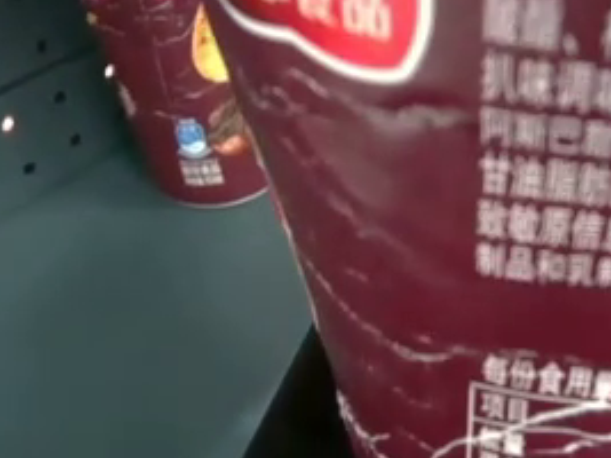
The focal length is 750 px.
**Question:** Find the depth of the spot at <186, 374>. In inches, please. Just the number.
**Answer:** 11.7

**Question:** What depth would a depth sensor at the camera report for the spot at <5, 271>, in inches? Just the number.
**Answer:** 13.2

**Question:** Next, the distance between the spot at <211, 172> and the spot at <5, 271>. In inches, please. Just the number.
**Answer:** 3.6

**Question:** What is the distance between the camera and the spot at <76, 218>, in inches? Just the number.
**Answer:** 14.0

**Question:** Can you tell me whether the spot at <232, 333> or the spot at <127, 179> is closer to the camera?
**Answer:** spot at <232, 333>

